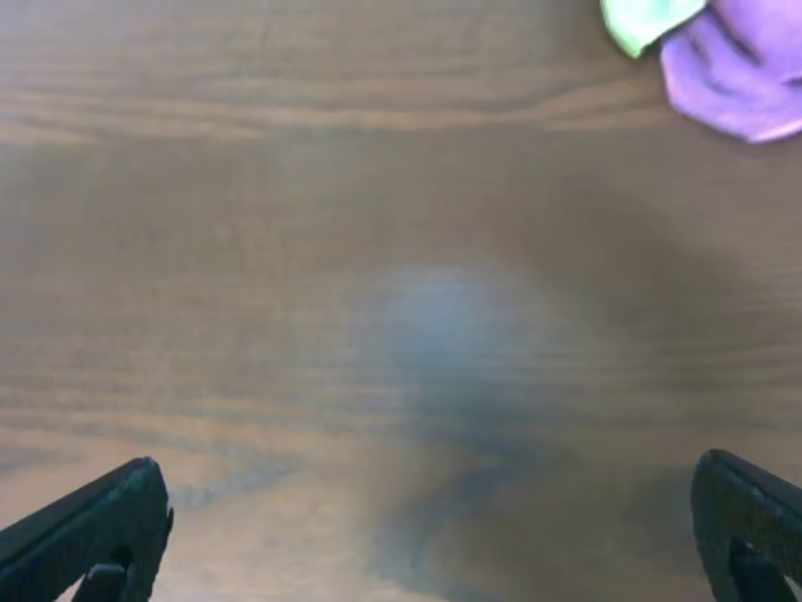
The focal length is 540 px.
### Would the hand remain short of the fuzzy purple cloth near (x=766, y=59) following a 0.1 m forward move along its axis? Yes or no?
yes

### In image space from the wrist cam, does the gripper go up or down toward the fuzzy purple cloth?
up

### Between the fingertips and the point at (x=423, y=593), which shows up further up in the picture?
the fingertips

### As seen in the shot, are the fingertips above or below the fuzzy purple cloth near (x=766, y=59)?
below

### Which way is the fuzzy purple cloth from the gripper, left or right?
right

